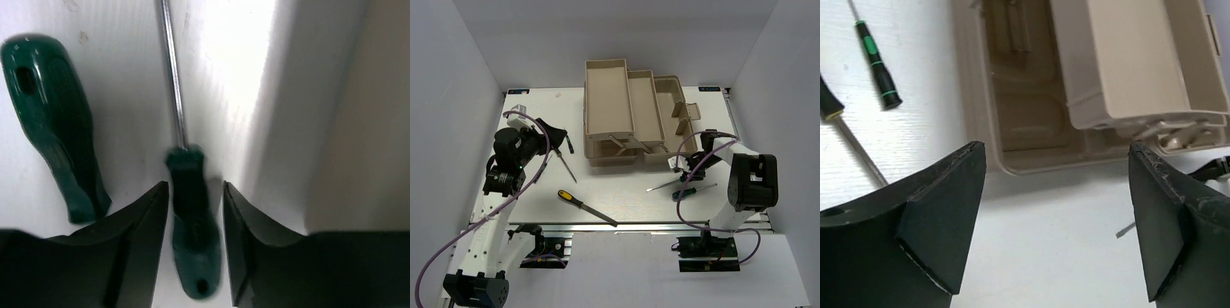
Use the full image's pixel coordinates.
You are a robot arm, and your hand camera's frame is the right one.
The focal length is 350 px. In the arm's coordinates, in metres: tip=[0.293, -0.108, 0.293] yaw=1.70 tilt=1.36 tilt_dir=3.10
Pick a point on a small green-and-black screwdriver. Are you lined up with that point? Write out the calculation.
Small green-and-black screwdriver: pixel (873, 62)
Going straight down, the gripper lands at: (891, 214)
Gap right in the picture ≈ -0.051 m
Gap up in the picture ≈ 0.148 m
Picture right, in the arm's axes = (cos(yaw), sin(yaw)) = (cos(1.70), sin(1.70)) = (-0.129, 0.992)
Picture up, in the arm's axes = (-sin(yaw), cos(yaw)) = (-0.992, -0.129)
Move = gap right × picture right + gap up × picture up = -0.051 × (-0.129, 0.992) + 0.148 × (-0.992, -0.129) = (-0.140, -0.070) m
New position = tip + move = (0.293, -0.108) + (-0.140, -0.070) = (0.153, -0.178) m
Length of the move = √((-0.140)² + (-0.070)²) = 0.157 m
Lined up (within 0.02 m)? 0.157 ≥ 0.02, so no
